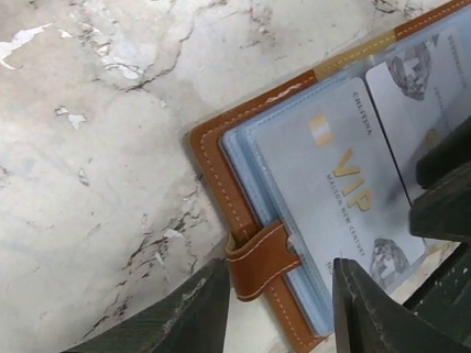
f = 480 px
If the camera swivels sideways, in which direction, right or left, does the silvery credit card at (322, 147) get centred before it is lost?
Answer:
right
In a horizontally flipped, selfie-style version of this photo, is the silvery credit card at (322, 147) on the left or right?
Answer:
left
